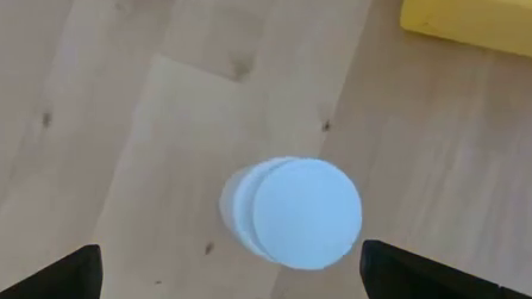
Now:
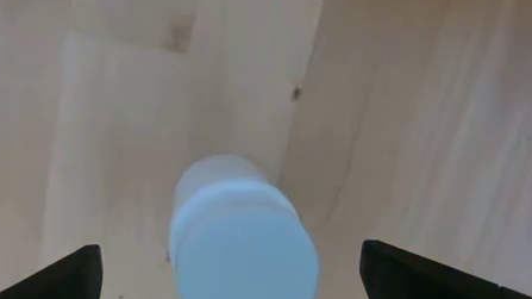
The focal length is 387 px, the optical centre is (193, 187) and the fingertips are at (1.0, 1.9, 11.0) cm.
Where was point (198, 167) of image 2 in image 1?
[244, 170]
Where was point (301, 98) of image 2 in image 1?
[330, 130]
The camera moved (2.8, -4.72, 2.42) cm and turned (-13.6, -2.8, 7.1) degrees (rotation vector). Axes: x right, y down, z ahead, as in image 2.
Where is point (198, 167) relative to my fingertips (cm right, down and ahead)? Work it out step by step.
In image 1: (244, 170)
Lens distortion: small
With the camera's turn undone = (244, 170) rotated by (13.6, 2.8, -7.1) degrees = (257, 67)
Parallax in y = 67 - 167 = -100 px
Pixels from centre = 67 - 187 = -120 px
Depth = (focal length · move down - pixels from centre · move ahead) / parallax = (387 · (-4.72) - (-120) · 2.42) / (-100) = (-1826.64 - (-290.4)) / (-100) = -1536.24 / (-100) = 15.4 cm
Right of the camera = (x - centre x) · depth / focal length = (198 - 193) · 15.4 / 387 = 0.2 cm
Down from the camera = (y - centre y) · depth / focal length = (167 - 187) · 15.4 / 387 = -0.8 cm
Offset = (right, down, depth) - fingertips = (0.2, -0.8, 15.4) - (1.0, 1.9, 11.0) = (-0.8, -2.7, 4.4) cm
Is that point where the fingertips would close? no
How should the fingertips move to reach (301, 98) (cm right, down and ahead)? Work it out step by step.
In image 1: (330, 130)
Lens distortion: small
With the camera's turn undone = (330, 130) rotated by (13.6, 2.8, -7.1) degrees = (348, 9)
Parallax in y = 9 - 98 = -89 px
Pixels from centre = 9 - 187 = -178 px
Depth = (focal length · move down - pixels from centre · move ahead) / parallax = (387 · (-4.72) - (-178) · 2.42) / (-89) = (-1826.64 - (-430.76)) / (-89) = -1395.88 / (-89) = 15.7 cm
Right of the camera = (x - centre x) · depth / focal length = (301 - 193) · 15.7 / 387 = 4.4 cm
Down from the camera = (y - centre y) · depth / focal length = (98 - 187) · 15.7 / 387 = -3.6 cm
Offset = (right, down, depth) - fingertips = (4.4, -3.6, 15.7) - (1.0, 1.9, 11.0) = (3.4, -5.5, 4.7) cm
Is that point where the fingertips would close? no
